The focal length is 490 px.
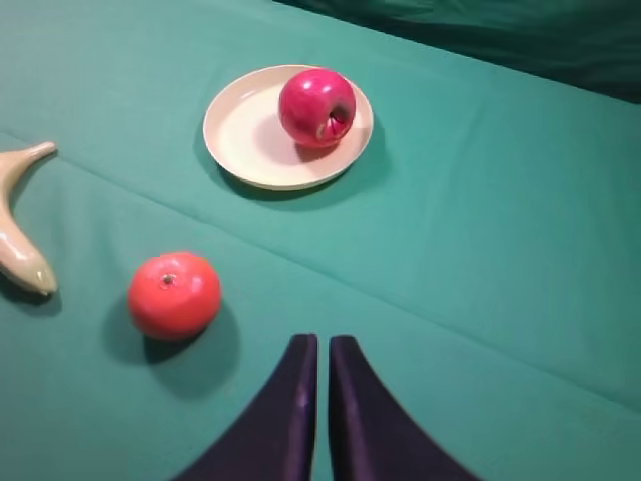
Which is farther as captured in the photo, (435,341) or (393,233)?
(393,233)

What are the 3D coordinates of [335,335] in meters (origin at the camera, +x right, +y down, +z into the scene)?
(0.014, 0.091, 0.439)

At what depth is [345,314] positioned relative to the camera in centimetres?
44.1

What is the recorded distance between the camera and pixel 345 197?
1.679 ft

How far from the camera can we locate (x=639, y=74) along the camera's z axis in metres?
0.587

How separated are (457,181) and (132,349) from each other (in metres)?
0.355

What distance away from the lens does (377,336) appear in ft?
1.410

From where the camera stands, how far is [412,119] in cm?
57.3

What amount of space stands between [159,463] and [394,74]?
0.489m

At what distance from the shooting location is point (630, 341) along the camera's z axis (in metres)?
0.428

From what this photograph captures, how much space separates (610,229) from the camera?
1.603 ft

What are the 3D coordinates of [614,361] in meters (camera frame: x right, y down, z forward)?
(0.247, 0.108, 0.418)

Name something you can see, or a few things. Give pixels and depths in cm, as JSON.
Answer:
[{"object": "apple", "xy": [315, 107], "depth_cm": 47.7}]

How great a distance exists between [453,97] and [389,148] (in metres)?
0.115

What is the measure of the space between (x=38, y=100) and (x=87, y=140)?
10.0 cm

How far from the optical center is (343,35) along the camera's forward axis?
2.160 feet

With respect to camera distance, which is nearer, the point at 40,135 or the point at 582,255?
the point at 582,255

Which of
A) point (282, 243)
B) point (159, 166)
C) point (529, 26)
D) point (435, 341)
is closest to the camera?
point (435, 341)
